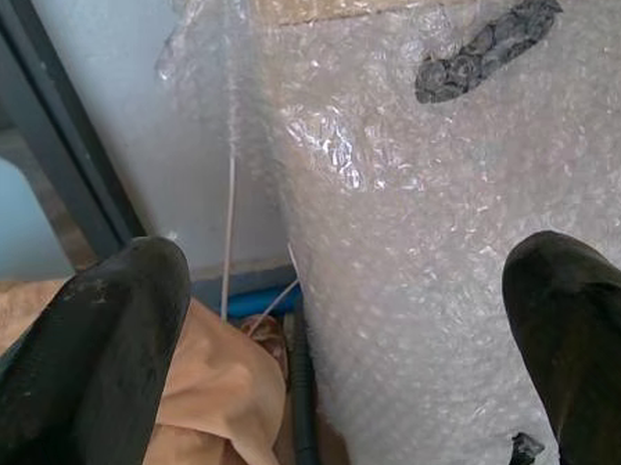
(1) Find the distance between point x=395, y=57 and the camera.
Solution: 20.1 centimetres
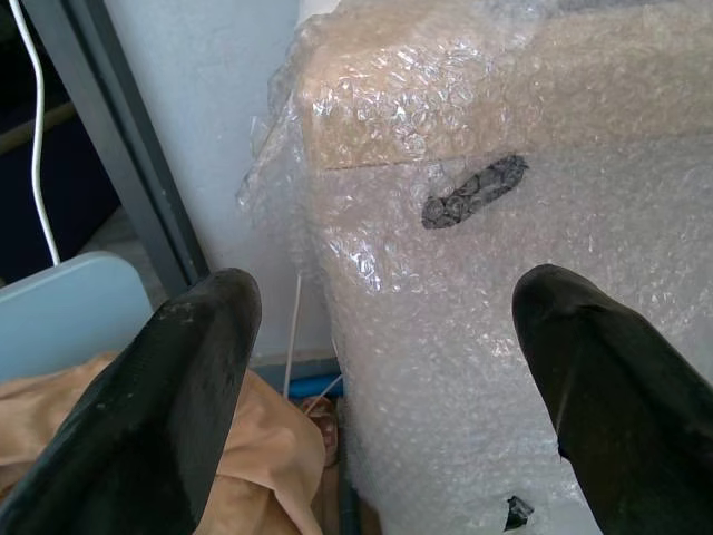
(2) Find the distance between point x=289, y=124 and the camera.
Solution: 22.6 centimetres
